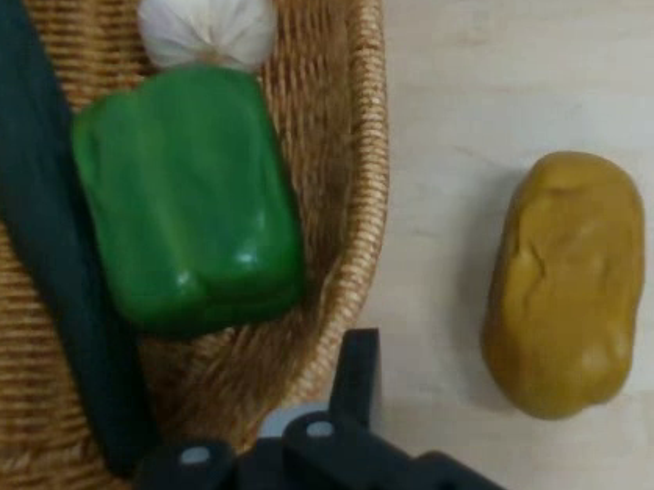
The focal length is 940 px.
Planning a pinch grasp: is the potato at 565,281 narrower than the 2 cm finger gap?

No

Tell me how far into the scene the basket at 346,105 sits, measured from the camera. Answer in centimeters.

32.6

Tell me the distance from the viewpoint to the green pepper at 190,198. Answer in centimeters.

29.2

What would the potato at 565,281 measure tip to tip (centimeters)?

9.2

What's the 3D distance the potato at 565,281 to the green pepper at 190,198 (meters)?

0.122

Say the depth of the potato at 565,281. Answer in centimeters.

31.0

